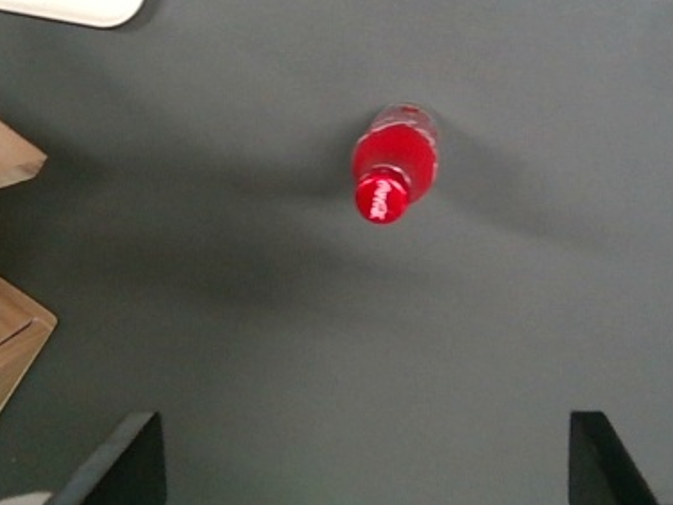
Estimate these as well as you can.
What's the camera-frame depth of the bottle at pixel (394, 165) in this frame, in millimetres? 362
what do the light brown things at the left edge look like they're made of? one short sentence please they look like they're made of wood.
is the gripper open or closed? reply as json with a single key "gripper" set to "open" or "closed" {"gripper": "open"}
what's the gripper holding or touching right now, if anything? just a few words nothing at all
